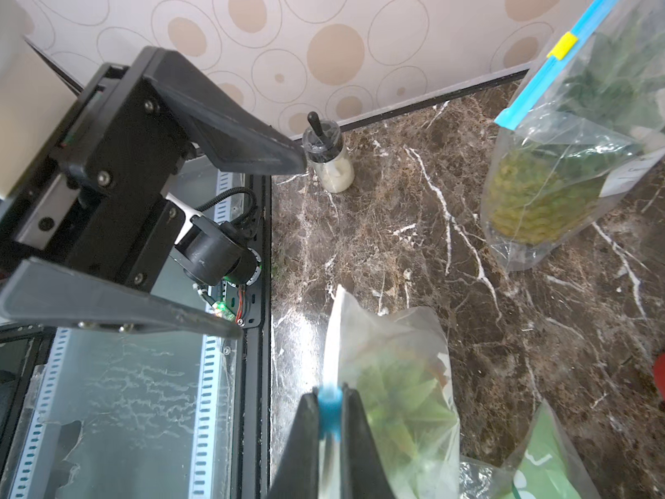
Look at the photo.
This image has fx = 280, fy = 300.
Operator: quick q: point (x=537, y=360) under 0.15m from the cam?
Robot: No
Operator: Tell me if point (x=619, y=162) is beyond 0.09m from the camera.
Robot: Yes
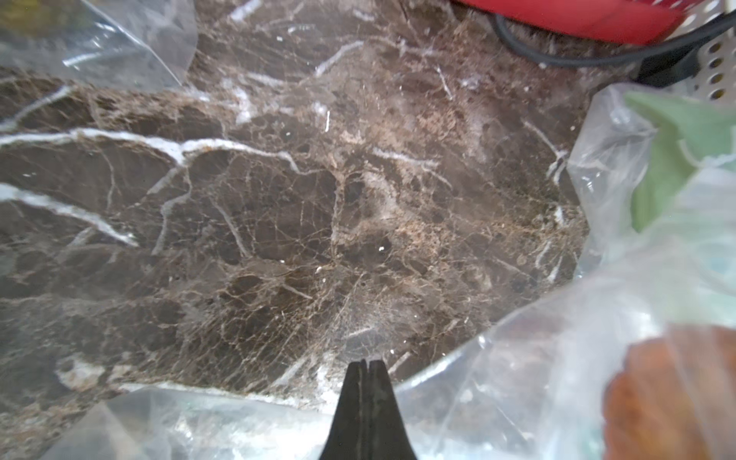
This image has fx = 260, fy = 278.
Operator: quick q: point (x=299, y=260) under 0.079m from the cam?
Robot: No
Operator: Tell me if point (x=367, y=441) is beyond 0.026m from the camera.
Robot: Yes
